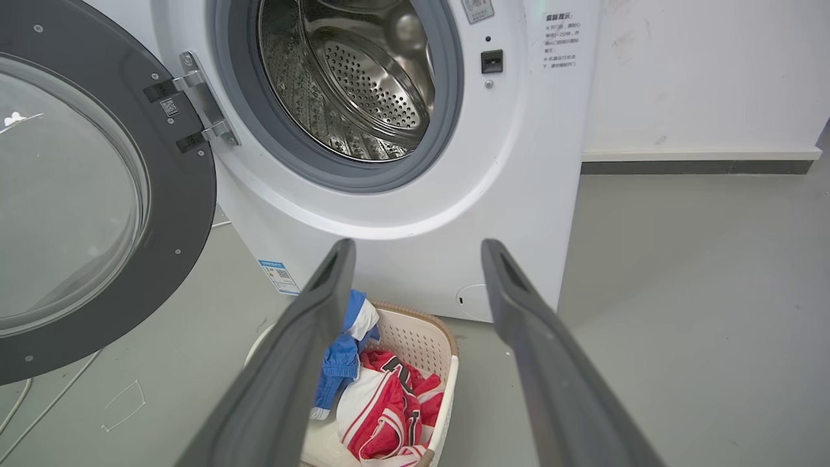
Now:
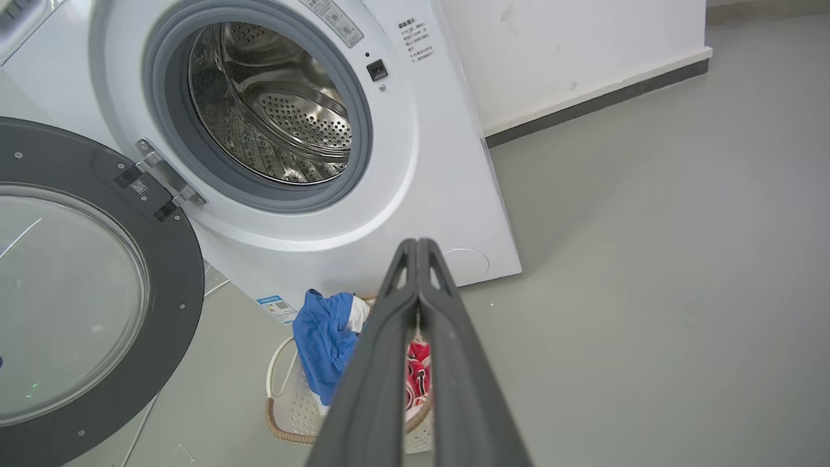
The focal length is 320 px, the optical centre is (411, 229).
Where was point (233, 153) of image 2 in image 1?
[281, 96]
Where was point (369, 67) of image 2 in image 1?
[484, 55]
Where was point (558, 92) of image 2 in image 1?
[642, 141]
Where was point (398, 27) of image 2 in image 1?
[545, 19]
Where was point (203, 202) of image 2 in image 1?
[235, 143]
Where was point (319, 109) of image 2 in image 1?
[385, 76]
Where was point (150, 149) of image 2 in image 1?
[194, 67]
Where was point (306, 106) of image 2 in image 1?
[372, 68]
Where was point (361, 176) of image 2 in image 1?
[423, 171]
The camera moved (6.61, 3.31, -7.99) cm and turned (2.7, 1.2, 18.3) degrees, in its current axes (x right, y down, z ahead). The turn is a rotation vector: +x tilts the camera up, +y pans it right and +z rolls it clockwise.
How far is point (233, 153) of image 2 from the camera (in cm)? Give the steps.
In image 1: (281, 96)
Lens distortion: small
With the camera's turn undone = (281, 96) rotated by (-2.7, -1.2, -18.3) degrees = (242, 160)
Disparity in x = 242 - 233 = 9 px, too small to triangulate
Depth ~ 62.5 cm
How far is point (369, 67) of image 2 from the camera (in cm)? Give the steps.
In image 1: (484, 55)
Lens distortion: small
With the camera's turn undone = (484, 55) rotated by (-2.7, -1.2, -18.3) degrees = (421, 62)
Disparity in x = 421 - 369 = 52 px
Pixels from centre = 421 - 411 = 10 px
Depth = (focal length * move right - pixels from centre * move ahead) / disparity = (320 * 6.61 - 10 * (-7.99)) / 52 = (2115.2 - (-79.9)) / 52 = 2195.1 / 52 = 42.2 cm
